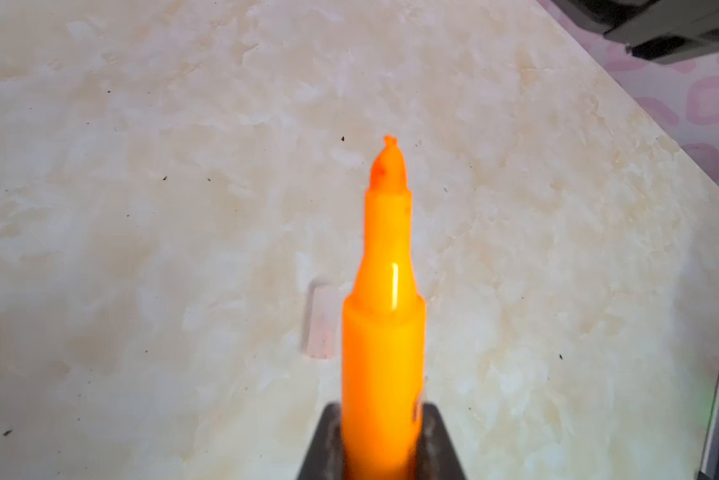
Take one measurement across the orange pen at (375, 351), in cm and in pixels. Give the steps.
Real size ≈ 1.3 cm
Opposite edges: (342, 351), (423, 352)
Apparent size = √((423 − 342)² + (352 − 351)²) = 81 px
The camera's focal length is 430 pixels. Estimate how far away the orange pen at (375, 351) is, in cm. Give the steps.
Depth = focal length × real size ÷ apparent size = 430 × 1.3 ÷ 81 = 6.9 cm
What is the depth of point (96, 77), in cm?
26.7
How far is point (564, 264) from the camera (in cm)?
34.6
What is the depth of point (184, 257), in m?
0.239
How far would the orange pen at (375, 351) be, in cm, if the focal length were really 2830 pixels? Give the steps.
Depth = focal length × real size ÷ apparent size = 2830 × 1.3 ÷ 81 = 45.4 cm
